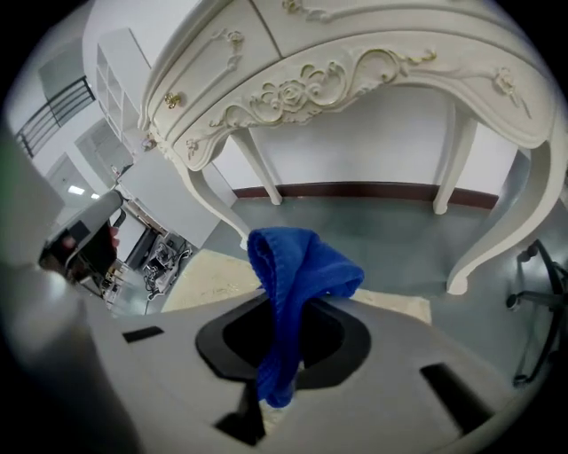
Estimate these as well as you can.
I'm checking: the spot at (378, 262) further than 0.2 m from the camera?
yep

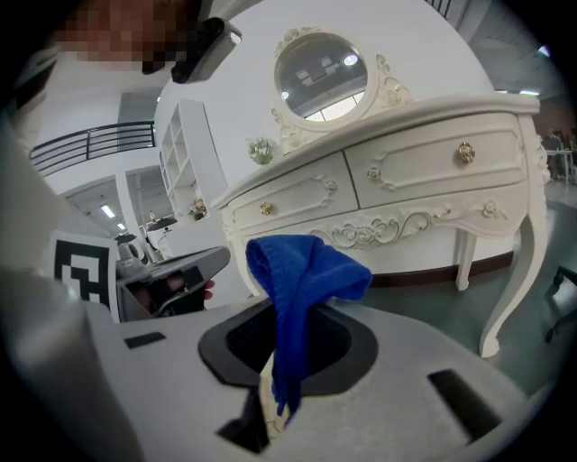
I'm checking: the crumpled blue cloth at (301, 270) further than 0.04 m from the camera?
yep

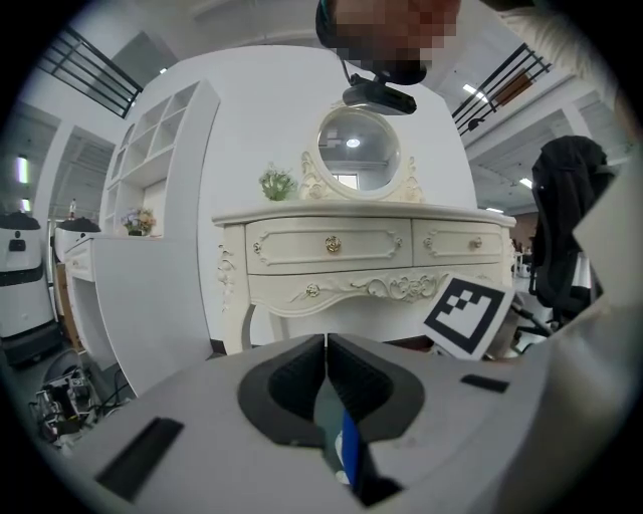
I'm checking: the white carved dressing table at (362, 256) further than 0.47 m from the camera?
nope

